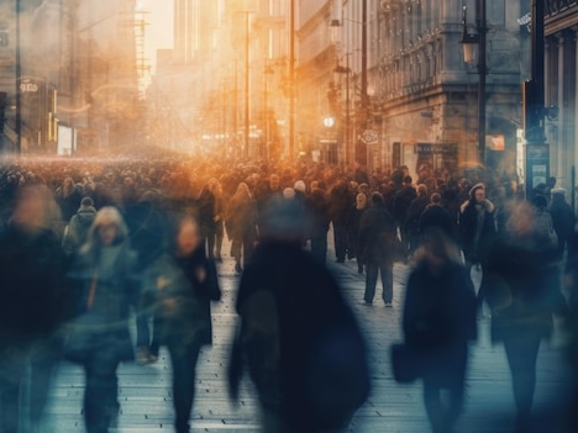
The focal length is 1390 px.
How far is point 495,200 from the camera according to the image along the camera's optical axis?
3130 centimetres

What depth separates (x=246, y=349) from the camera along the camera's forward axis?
25.1 feet

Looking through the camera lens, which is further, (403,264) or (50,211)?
(403,264)

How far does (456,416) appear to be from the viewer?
9.77 metres

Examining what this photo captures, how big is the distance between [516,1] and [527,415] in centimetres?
4716

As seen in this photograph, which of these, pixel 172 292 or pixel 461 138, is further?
pixel 461 138

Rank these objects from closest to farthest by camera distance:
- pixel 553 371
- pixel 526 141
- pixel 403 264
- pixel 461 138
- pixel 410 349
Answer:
pixel 410 349 → pixel 553 371 → pixel 526 141 → pixel 403 264 → pixel 461 138

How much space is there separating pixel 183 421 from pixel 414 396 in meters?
3.01

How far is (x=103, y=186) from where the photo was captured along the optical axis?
2427 cm

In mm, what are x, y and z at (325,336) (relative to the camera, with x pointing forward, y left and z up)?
(7280, -190, -626)

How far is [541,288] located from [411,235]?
14.9 metres

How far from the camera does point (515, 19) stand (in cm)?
5584

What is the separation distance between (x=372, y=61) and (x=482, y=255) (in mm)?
60122

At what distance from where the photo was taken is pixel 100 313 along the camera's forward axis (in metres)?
9.49

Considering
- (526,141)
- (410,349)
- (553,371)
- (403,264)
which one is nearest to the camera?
(410,349)

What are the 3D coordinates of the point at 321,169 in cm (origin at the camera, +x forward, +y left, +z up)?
(4557, -107, 153)

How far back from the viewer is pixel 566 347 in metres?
14.3

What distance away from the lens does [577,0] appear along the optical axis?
44146 millimetres

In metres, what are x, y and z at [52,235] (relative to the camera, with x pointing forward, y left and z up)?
(9.63, 1.64, -0.13)

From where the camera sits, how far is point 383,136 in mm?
72895

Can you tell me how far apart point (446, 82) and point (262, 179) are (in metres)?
24.0

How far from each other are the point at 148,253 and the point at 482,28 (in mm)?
23154

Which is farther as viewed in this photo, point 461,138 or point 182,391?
point 461,138
